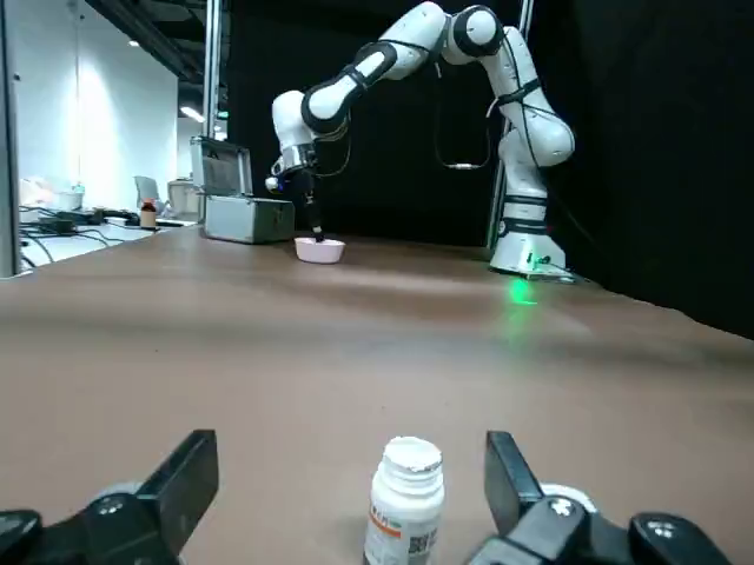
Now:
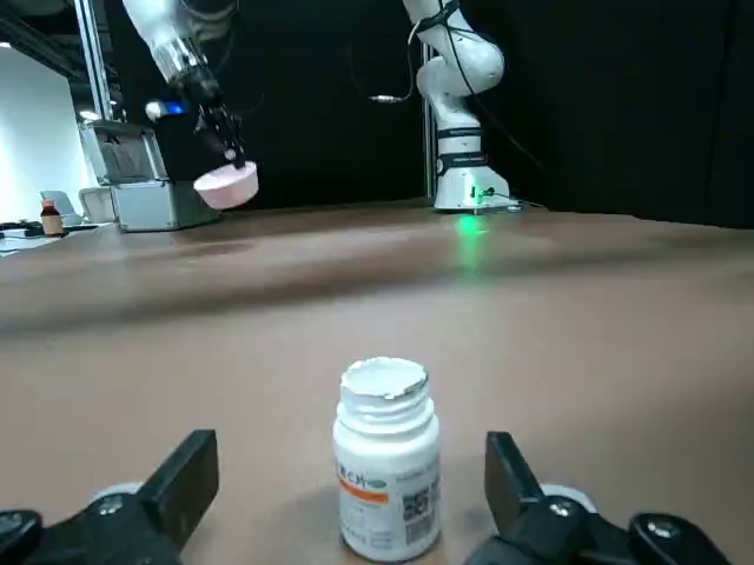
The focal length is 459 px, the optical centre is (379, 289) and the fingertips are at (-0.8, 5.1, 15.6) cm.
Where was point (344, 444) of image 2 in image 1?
[379, 493]
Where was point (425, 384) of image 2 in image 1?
[439, 465]
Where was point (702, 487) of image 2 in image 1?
out of view
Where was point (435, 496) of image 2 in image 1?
[432, 541]
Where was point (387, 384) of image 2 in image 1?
[413, 460]
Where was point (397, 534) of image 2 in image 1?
[402, 561]
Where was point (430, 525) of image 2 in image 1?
[426, 560]
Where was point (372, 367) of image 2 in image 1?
[406, 444]
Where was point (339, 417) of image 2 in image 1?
[379, 472]
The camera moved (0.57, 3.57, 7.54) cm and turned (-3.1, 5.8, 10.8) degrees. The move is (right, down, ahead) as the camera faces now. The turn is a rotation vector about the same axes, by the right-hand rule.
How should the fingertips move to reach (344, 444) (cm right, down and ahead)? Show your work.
In image 1: (379, 493)
Lens distortion: small
With the camera's turn undone = (379, 493) rotated by (3.1, -5.8, -10.8) degrees = (368, 465)
Shift in x = 368 - 344 = 24 px
Pixels from centre = 368 - 379 = -11 px
Depth = (focal length * move right - pixels from centre * move ahead) / shift = (459 * 0.57 - (-11) * 7.54) / 24 = (261.63 - (-82.94)) / 24 = 344.57 / 24 = 14.4 cm
Right of the camera = (x - centre x) * depth / focal length = (344 - 379) * 14.4 / 459 = -1.1 cm
Down from the camera = (y - centre y) * depth / focal length = (444 - 289) * 14.4 / 459 = 4.9 cm
Offset = (right, down, depth) - fingertips = (-1.1, 4.9, 14.4) - (-0.8, 5.1, 15.6) = (-0.3, -0.2, -1.2) cm
Would the fingertips close on that exact spot? yes
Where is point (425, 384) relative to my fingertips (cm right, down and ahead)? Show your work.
In image 1: (439, 465)
Lens distortion: small
With the camera's turn undone = (439, 465) rotated by (3.1, -5.8, -10.8) degrees = (420, 426)
Shift in y = 426 - 384 = 42 px
Pixels from centre = 426 - 289 = 137 px
Depth = (focal length * move down - pixels from centre * move ahead) / shift = (459 * 3.57 - 137 * 7.54) / 42 = (1638.63 - 1032.98) / 42 = 605.65 / 42 = 14.4 cm
Right of the camera = (x - centre x) * depth / focal length = (425 - 379) * 14.4 / 459 = 1.4 cm
Down from the camera = (y - centre y) * depth / focal length = (384 - 289) * 14.4 / 459 = 3.0 cm
Offset = (right, down, depth) - fingertips = (1.4, 3.0, 14.4) - (-0.8, 5.1, 15.6) = (2.2, -2.1, -1.2) cm
Would the fingertips close on that exact spot? no
